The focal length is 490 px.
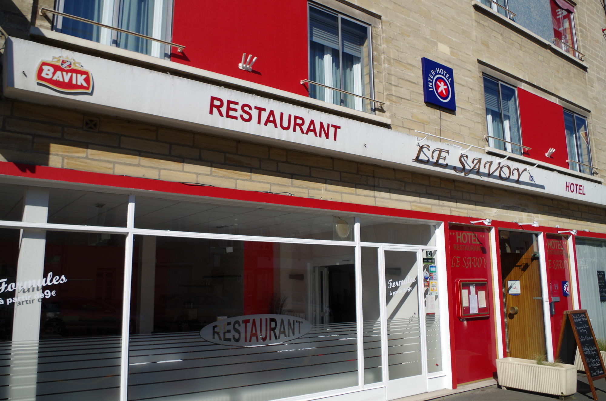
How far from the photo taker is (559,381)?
7133 millimetres

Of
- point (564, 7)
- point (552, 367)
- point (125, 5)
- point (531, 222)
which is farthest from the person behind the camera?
point (564, 7)

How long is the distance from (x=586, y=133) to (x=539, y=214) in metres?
3.38

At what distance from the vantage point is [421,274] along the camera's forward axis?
766 cm

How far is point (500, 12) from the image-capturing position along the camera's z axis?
10.5 m

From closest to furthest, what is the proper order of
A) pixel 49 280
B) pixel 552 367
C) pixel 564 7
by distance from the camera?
pixel 49 280
pixel 552 367
pixel 564 7

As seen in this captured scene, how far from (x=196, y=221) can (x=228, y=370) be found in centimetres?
169

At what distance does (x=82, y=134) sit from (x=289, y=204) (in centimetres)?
250

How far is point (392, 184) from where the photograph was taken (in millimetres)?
7426

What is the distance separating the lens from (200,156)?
5.50m

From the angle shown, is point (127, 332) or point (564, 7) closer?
point (127, 332)

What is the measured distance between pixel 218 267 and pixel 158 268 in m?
0.70

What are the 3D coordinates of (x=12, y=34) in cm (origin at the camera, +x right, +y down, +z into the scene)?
(-272, -156, 455)

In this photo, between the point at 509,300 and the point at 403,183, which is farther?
the point at 509,300

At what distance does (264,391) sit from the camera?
5.64m

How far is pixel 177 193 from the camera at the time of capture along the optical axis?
17.1 feet

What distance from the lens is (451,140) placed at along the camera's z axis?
8305 mm

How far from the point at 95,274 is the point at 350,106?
173 inches

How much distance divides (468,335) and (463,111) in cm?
390

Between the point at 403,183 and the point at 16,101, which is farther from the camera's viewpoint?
the point at 403,183

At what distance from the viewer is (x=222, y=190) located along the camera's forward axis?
5.54 meters

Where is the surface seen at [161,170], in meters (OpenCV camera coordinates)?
(-1.51, -0.32, 5.20)

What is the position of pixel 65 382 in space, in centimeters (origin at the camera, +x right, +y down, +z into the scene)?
(-216, 166, 443)
